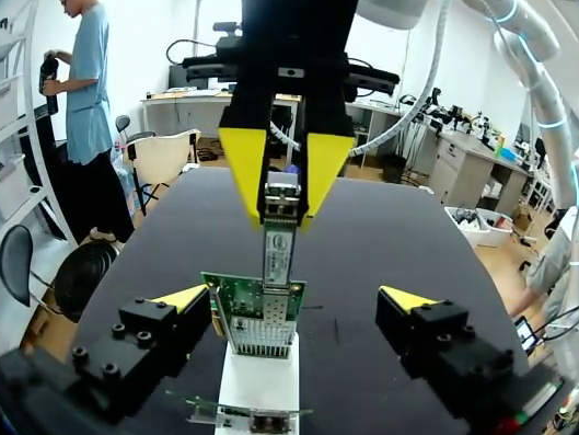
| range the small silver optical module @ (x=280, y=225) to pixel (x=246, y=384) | 0.19 m |
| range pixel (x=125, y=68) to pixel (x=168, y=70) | 0.86 m |
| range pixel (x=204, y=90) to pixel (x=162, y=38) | 1.06 m |
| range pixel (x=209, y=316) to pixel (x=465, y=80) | 3.43 m |
